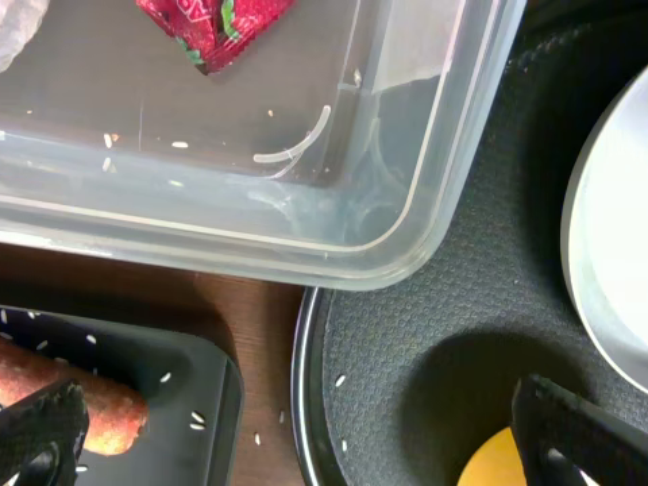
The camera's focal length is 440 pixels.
the spot at pixel (97, 58) z distance from camera - 17 cm
lens-to-spot at pixel (402, 165) distance - 11 cm
closer one (the spot at pixel (72, 88), the spot at pixel (493, 436)) - the spot at pixel (72, 88)
depth to the spot at pixel (581, 126) - 20 cm
distance between the spot at pixel (402, 165) and the spot at pixel (238, 407) - 15 cm
distance camera to the spot at pixel (600, 177) - 20 cm
d(the spot at pixel (97, 58), the spot at pixel (600, 177)) - 22 cm
lens-to-spot at pixel (238, 407) distance - 20 cm
